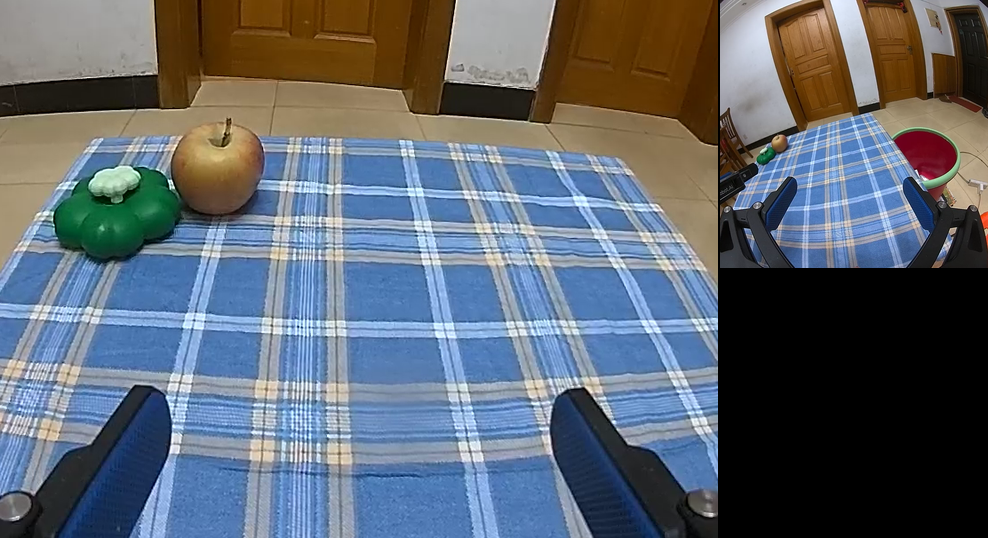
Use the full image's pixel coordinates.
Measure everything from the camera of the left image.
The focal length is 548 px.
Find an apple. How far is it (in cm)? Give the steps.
Pixel: (218, 170)
Opposite edges: (170, 167), (264, 167)
Apparent size = 264 − 170 = 94 px
Actual size ≈ 6.8 cm
Depth = focal length × actual size ÷ apparent size = 548 × 6.8 ÷ 94 = 39.6 cm
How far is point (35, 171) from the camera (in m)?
1.438
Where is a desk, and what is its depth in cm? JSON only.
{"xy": [372, 333], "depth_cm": 32.0}
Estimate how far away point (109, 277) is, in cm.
33.5
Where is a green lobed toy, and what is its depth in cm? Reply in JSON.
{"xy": [117, 211], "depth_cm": 35.0}
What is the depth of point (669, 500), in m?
0.071
